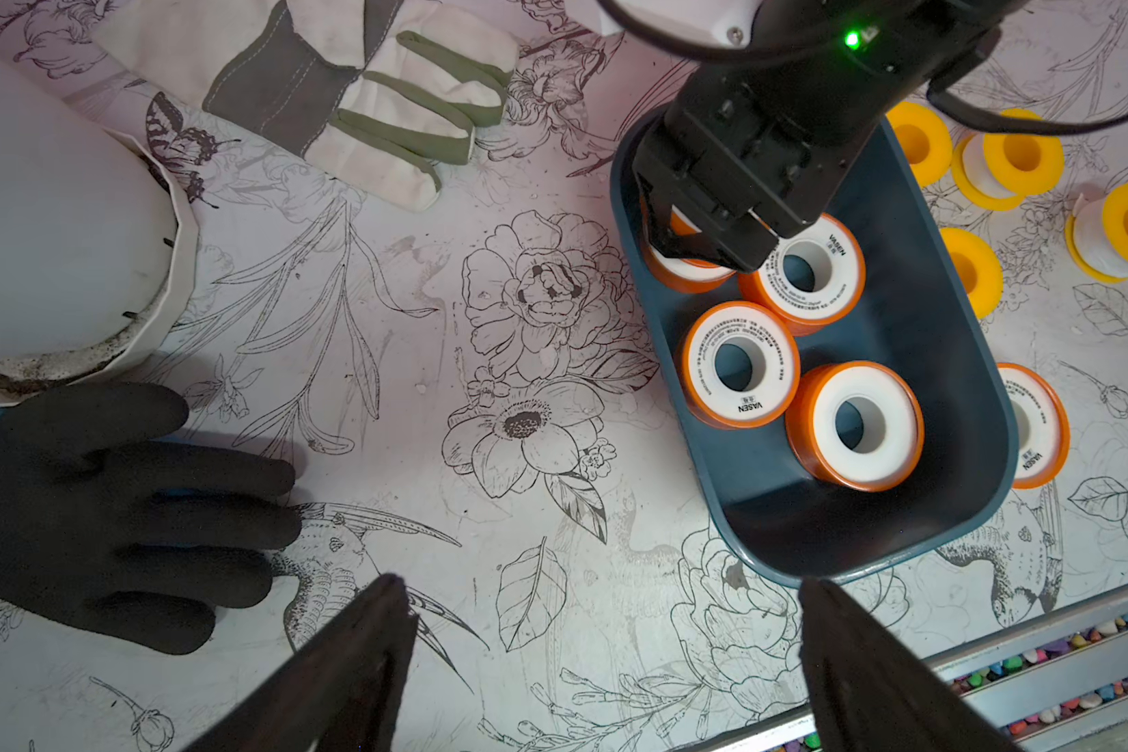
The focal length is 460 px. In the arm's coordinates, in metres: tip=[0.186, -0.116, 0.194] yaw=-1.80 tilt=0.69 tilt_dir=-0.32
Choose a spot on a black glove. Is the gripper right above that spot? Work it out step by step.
Black glove: at (115, 509)
Where the gripper would land: (587, 503)
Error right in the picture ≈ -0.246 m
Error up in the picture ≈ 0.001 m
Picture right, in the arm's axes = (cos(yaw), sin(yaw)) = (cos(-1.80), sin(-1.80)) = (-0.227, -0.974)
Picture up, in the arm's axes = (-sin(yaw), cos(yaw)) = (0.974, -0.227)
Move = error right × picture right + error up × picture up = -0.246 × (-0.227, -0.974) + 0.001 × (0.974, -0.227) = (0.057, 0.239) m
New position = tip + move = (0.186, -0.116) + (0.057, 0.239) = (0.243, 0.123) m
Length of the move = √(0.057² + 0.239²) = 0.246 m
Lined up (within 0.02 m)? 0.246 ≥ 0.02, so no
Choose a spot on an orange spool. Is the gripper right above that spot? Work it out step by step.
Orange spool: at (682, 277)
Where the gripper would land: (587, 503)
Error right in the picture ≈ 0.058 m
Error up in the picture ≈ 0.126 m
Picture right, in the arm's axes = (cos(yaw), sin(yaw)) = (cos(-1.80), sin(-1.80)) = (-0.227, -0.974)
Picture up, in the arm's axes = (-sin(yaw), cos(yaw)) = (0.974, -0.227)
Move = error right × picture right + error up × picture up = 0.058 × (-0.227, -0.974) + 0.126 × (0.974, -0.227) = (0.110, -0.085) m
New position = tip + move = (0.186, -0.116) + (0.110, -0.085) = (0.296, -0.201) m
Length of the move = √(0.110² + (-0.085)²) = 0.139 m
Lined up (within 0.02 m)? 0.139 ≥ 0.02, so no
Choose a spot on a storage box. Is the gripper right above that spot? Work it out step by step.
Storage box: at (775, 516)
Where the gripper would land: (587, 503)
Error right in the picture ≈ 0.114 m
Error up in the picture ≈ -0.008 m
Picture right, in the arm's axes = (cos(yaw), sin(yaw)) = (cos(-1.80), sin(-1.80)) = (-0.227, -0.974)
Picture up, in the arm's axes = (-sin(yaw), cos(yaw)) = (0.974, -0.227)
Move = error right × picture right + error up × picture up = 0.114 × (-0.227, -0.974) + (-0.008) × (0.974, -0.227) = (-0.034, -0.109) m
New position = tip + move = (0.186, -0.116) + (-0.034, -0.109) = (0.152, -0.225) m
Length of the move = √((-0.034)² + (-0.109)²) = 0.114 m
Lined up (within 0.02 m)? 0.114 ≥ 0.02, so no
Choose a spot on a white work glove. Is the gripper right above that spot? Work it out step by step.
White work glove: at (313, 68)
Where the gripper would land: (587, 503)
Error right in the picture ≈ -0.188 m
Error up in the picture ≈ 0.268 m
Picture right, in the arm's axes = (cos(yaw), sin(yaw)) = (cos(-1.80), sin(-1.80)) = (-0.227, -0.974)
Picture up, in the arm's axes = (-sin(yaw), cos(yaw)) = (0.974, -0.227)
Move = error right × picture right + error up × picture up = -0.188 × (-0.227, -0.974) + 0.268 × (0.974, -0.227) = (0.304, 0.122) m
New position = tip + move = (0.186, -0.116) + (0.304, 0.122) = (0.490, 0.006) m
Length of the move = √(0.304² + 0.122²) = 0.328 m
Lined up (within 0.02 m)? 0.328 ≥ 0.02, so no
